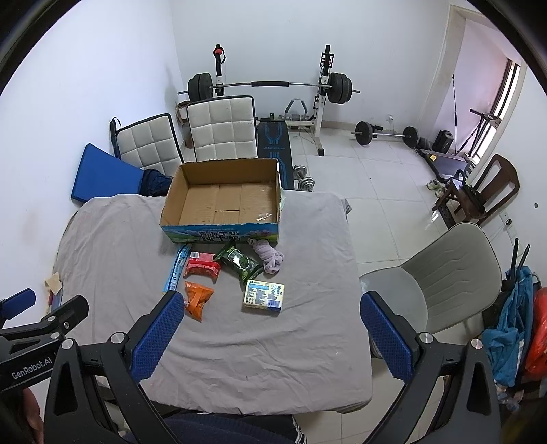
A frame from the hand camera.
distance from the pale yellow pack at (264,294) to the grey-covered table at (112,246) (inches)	25
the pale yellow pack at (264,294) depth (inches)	24
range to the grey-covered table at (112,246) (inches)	26
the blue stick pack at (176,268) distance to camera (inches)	25
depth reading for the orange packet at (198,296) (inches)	23
